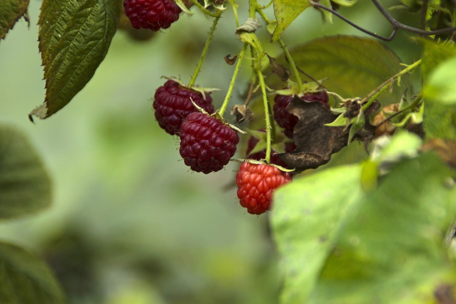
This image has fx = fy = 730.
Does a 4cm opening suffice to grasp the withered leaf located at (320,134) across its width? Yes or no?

Yes

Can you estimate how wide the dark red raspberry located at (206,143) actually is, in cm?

1.8cm

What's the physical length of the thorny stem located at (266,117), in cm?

2.7cm

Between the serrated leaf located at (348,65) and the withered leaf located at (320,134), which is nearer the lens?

The withered leaf

